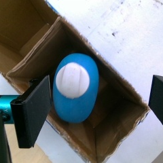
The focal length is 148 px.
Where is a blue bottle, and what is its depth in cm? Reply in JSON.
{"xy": [75, 89], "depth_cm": 13.7}
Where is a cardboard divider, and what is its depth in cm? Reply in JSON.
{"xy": [35, 55], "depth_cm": 19.4}
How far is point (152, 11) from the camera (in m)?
0.334
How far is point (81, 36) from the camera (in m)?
0.172
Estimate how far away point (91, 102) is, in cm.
16.7
